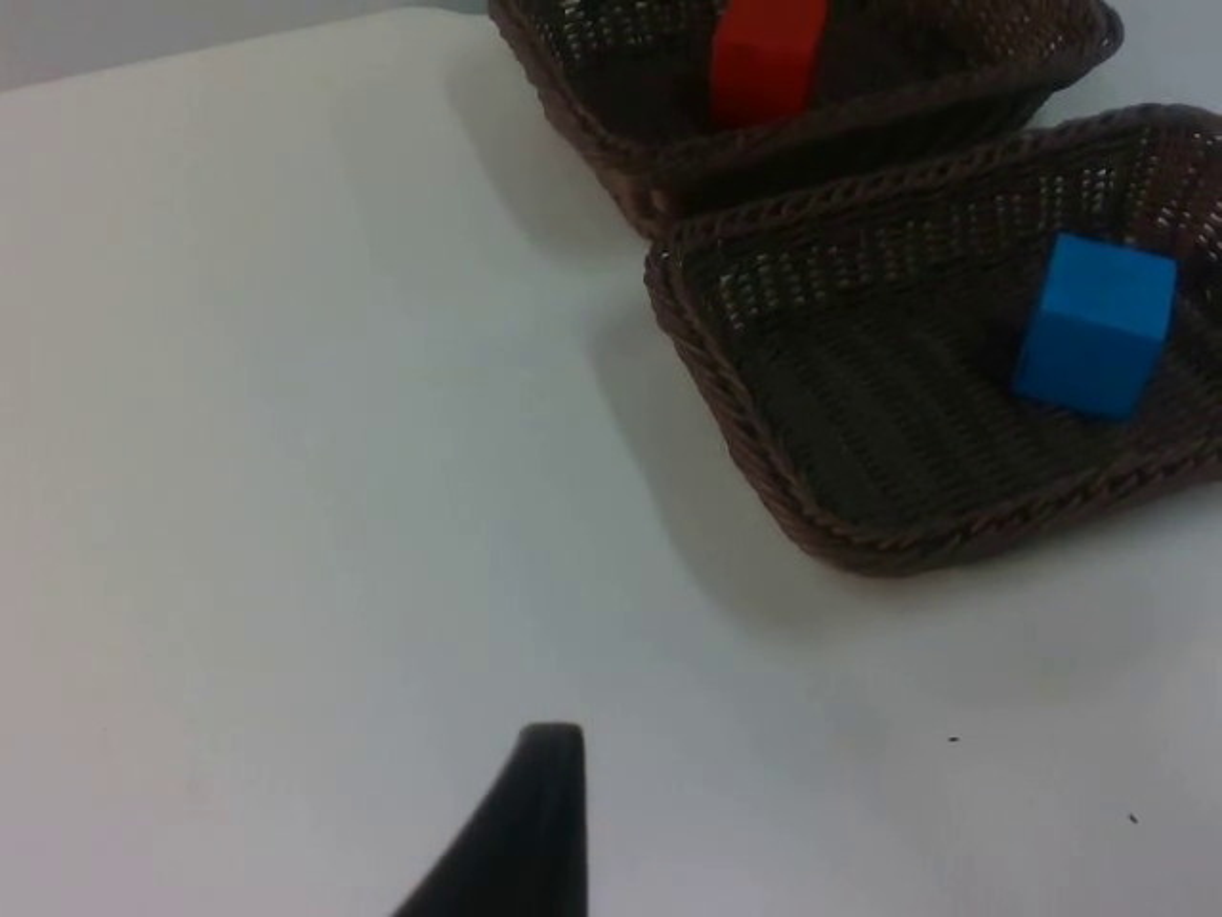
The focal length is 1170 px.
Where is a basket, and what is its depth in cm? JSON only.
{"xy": [846, 316], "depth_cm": 54.1}
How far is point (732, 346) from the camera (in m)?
0.523
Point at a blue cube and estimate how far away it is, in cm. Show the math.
Position in the image: (1096, 333)
Endpoints: (1075, 409), (1122, 249)
Apparent size = sqrt((1122 - 1075)^2 + (409 - 249)^2) = 167 px
True size: about 6.8 cm
Distance from the camera = focal length * true size / apparent size = 1170 * 6.8 / 167 = 47.6 cm
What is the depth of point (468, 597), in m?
0.462
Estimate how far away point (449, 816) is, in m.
0.406
